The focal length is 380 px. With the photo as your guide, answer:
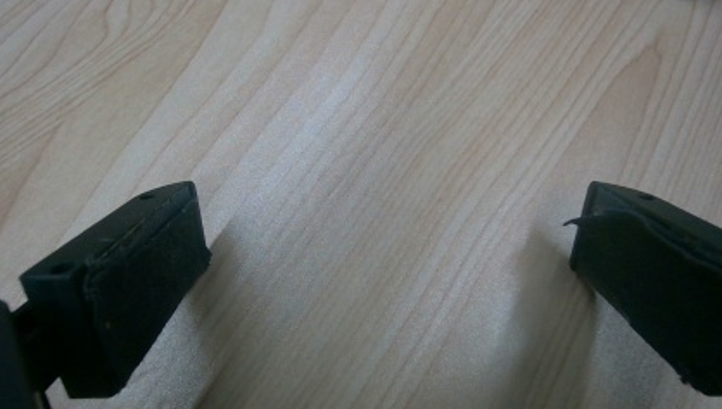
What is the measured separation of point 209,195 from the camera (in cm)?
10.2

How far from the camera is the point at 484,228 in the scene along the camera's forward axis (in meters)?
0.098

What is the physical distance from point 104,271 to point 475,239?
80mm

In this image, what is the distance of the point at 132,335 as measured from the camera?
2.37 inches

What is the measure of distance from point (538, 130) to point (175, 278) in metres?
0.103

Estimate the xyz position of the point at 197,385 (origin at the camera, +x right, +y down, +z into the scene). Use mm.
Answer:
(-37, 41, 84)

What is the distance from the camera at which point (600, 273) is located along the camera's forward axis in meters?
0.078

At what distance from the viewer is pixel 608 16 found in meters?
0.129

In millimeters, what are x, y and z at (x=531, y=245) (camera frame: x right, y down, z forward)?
(44, 11, 97)

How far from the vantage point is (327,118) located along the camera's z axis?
111 millimetres

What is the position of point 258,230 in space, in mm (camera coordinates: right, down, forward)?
(-27, 7, 98)

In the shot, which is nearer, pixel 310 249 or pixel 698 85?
pixel 310 249

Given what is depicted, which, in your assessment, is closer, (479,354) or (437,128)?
(479,354)

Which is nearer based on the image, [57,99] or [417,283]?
[417,283]

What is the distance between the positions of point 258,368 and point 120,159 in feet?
0.232

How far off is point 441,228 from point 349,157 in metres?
0.032

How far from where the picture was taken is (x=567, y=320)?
0.295ft

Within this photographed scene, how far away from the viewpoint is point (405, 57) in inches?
4.74

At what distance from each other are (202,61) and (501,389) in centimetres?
12.6

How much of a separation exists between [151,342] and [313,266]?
3.9 centimetres

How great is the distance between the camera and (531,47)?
0.403 ft
